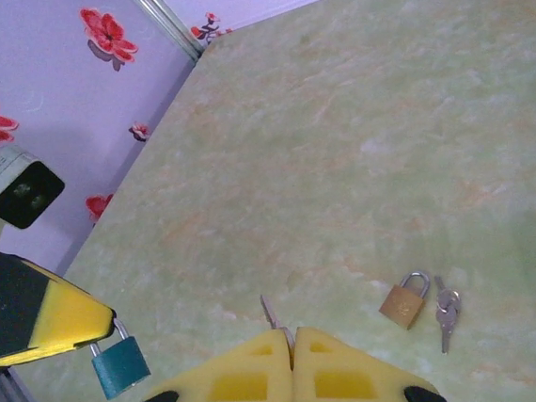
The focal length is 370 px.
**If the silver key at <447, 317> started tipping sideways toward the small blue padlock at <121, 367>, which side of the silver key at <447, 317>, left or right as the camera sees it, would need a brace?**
left

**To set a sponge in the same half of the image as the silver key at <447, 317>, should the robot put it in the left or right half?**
right

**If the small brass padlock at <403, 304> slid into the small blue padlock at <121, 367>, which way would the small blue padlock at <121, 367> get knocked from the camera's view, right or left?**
left

